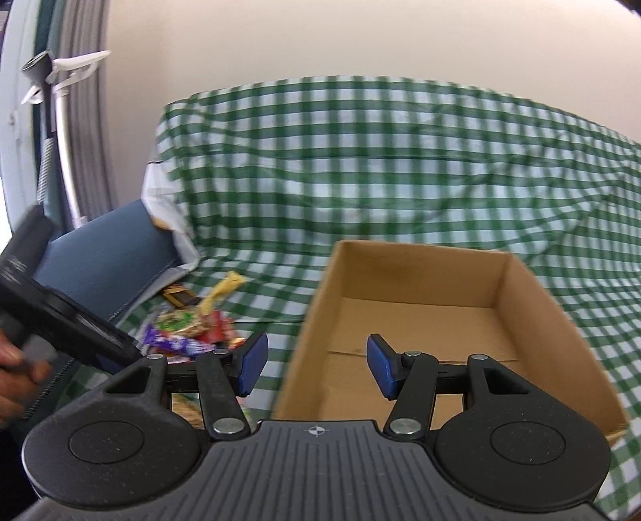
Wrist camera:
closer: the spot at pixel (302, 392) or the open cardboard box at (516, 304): the spot at pixel (302, 392)
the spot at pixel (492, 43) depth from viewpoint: 564 millimeters
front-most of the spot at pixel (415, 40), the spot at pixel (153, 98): the spot at pixel (415, 40)
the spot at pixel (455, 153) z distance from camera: 584 millimeters
